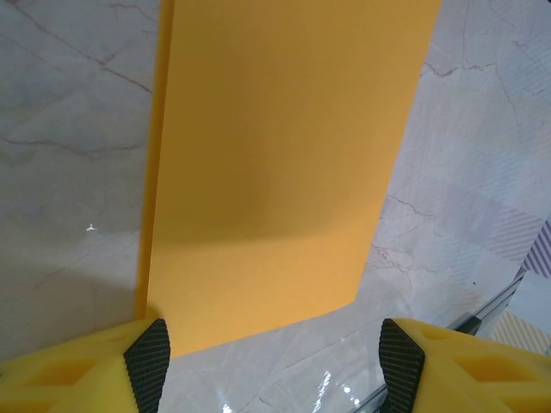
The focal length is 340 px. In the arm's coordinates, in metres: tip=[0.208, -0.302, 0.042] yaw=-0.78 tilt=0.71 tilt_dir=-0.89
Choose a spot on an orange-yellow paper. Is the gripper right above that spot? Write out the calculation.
Orange-yellow paper: pixel (284, 96)
Going straight down, the gripper lands at: (222, 288)
Offset right in the picture ≈ 0.025 m
Offset up in the picture ≈ 0.057 m
Picture right, in the arm's axes = (cos(yaw), sin(yaw)) = (cos(-0.78), sin(-0.78)) = (0.711, -0.703)
Picture up, in the arm's axes = (-sin(yaw), cos(yaw)) = (0.703, 0.711)
Move = offset right * picture right + offset up * picture up = 0.025 * (0.711, -0.703) + 0.057 * (0.703, 0.711) = (0.058, 0.023) m
Goal = tip + move = (0.208, -0.302) + (0.058, 0.023) = (0.266, -0.279) m
Length of the move = sqrt(0.058^2 + 0.023^2) = 0.062 m
Lined up (within 0.02 m)? 0.062 >= 0.02, so no
